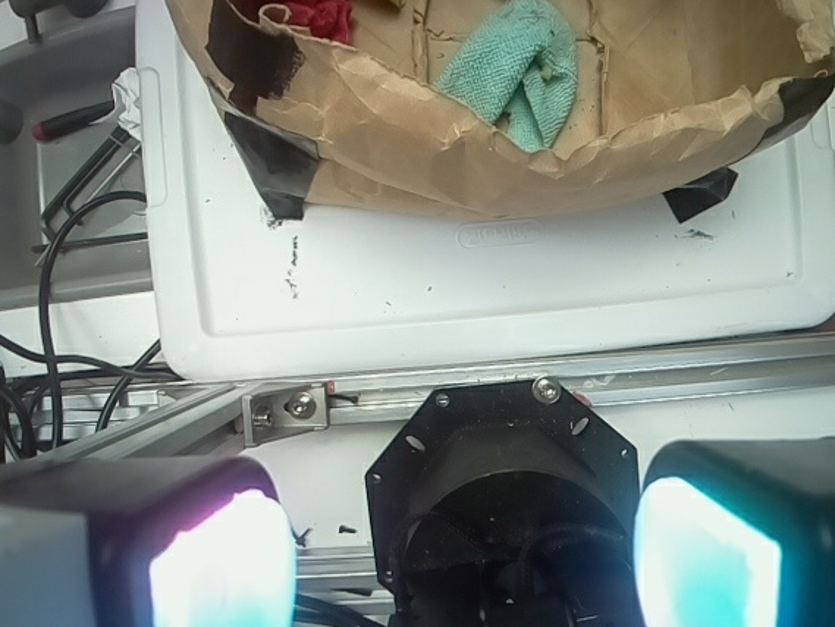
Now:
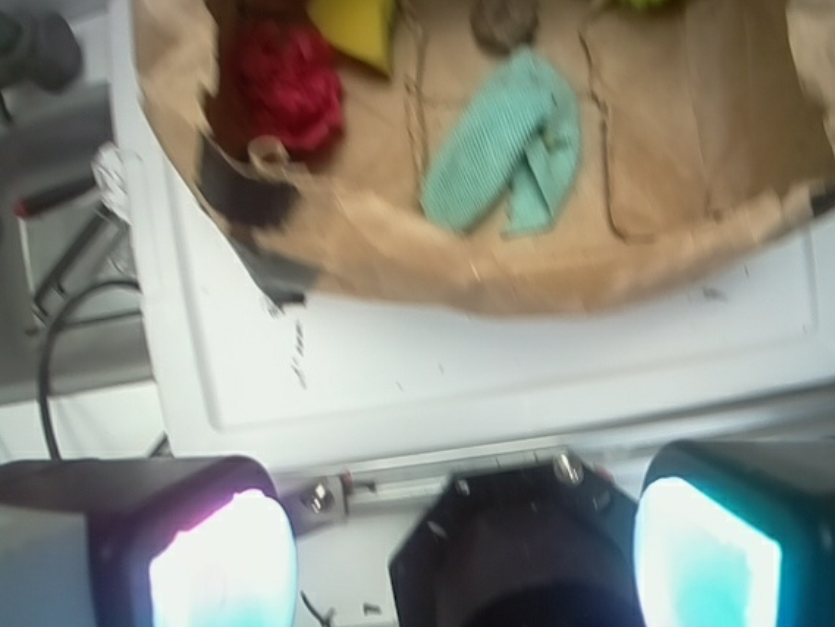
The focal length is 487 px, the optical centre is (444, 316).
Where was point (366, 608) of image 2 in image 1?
[342, 530]
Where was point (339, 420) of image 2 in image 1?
[327, 333]
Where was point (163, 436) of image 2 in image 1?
[157, 344]
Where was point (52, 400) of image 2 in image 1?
[51, 306]
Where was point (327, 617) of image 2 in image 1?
[303, 534]
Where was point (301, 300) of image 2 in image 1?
[300, 216]
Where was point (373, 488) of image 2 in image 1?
[355, 401]
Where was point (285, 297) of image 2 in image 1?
[284, 211]
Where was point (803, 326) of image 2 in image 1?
[786, 273]
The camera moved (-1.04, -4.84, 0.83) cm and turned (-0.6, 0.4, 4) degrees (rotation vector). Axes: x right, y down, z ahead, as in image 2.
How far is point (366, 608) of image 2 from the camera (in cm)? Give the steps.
Match in image 1: (342, 530)
Lens distortion: too large to triangulate
Estimated depth ≈ 30.0 cm
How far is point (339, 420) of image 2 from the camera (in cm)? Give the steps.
Match in image 1: (327, 333)
Lens distortion: small
Corrected for the turn = (327, 333) rotated by (0.6, -0.4, -4) degrees = (325, 336)
Parallax in y = 336 − 420 = -84 px
Pixels from centre = 336 − 316 = 20 px
Depth = (focal length × move down − pixels from centre × move ahead) / parallax = (487 × (-4.84) − 20 × 0.83) / (-84) = (-2357.08 − 16.6) / (-84) = -2373.68 / (-84) = 28.3 cm
